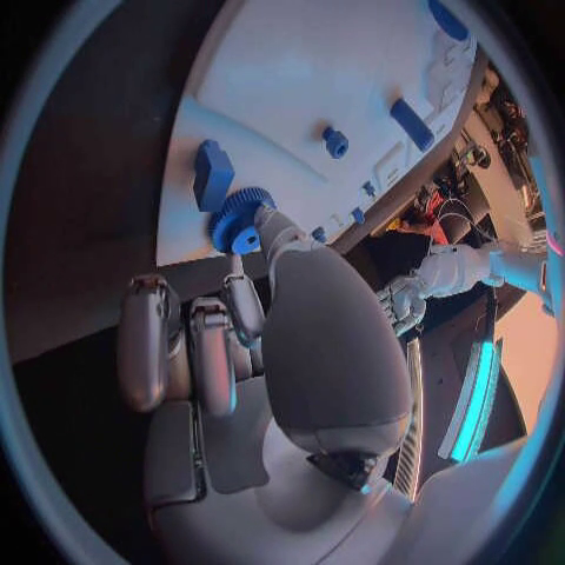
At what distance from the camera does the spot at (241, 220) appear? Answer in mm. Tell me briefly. Somewhere near 120 mm.
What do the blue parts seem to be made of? Plastic, by the look of it
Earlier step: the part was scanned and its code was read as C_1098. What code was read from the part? C_1098
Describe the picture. A grey robot hand holds a blue toothed wheel over a white surface with other blue parts on it, while another robot hand is visible to the right.
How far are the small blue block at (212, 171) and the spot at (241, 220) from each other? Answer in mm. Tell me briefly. Around 61 mm.
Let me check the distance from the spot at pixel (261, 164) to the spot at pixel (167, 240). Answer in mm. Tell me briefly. I get 85 mm.
